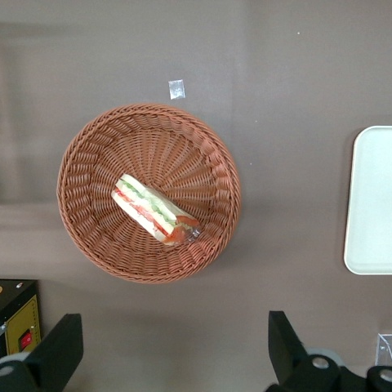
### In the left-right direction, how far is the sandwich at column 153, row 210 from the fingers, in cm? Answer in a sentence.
I'd say 5.0 cm left.

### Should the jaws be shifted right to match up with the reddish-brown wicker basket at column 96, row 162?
no

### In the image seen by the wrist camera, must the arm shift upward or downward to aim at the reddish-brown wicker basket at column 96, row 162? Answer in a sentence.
It's up.

